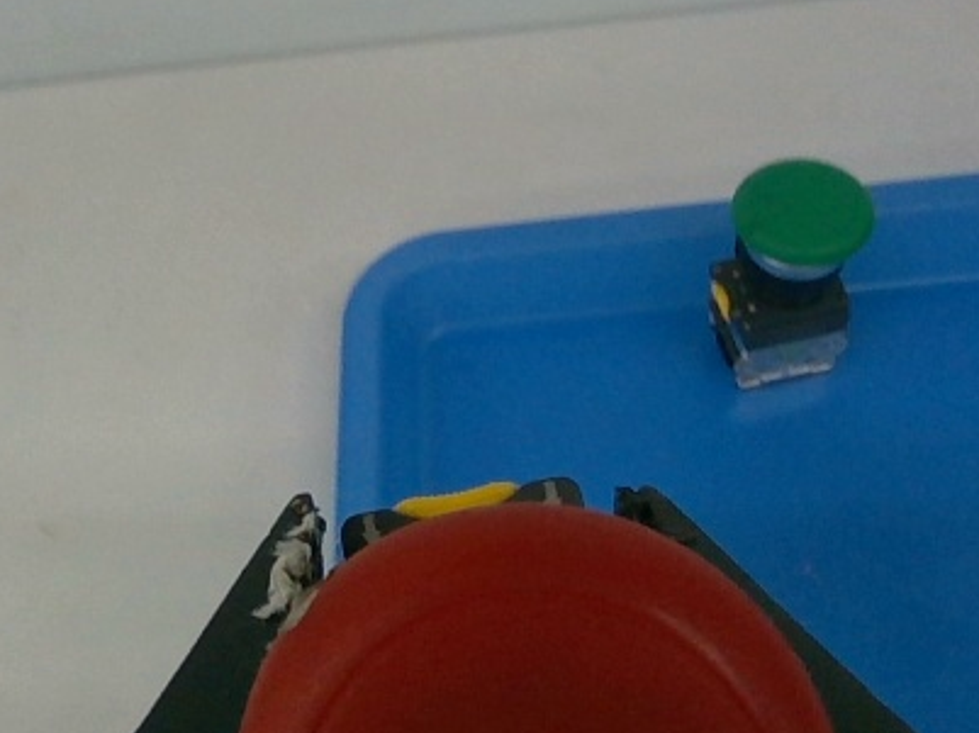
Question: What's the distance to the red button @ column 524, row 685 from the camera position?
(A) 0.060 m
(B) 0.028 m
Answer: A

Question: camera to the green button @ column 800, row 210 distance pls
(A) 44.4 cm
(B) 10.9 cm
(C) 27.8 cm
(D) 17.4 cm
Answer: C

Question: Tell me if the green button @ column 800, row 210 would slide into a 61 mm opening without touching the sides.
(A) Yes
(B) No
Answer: A

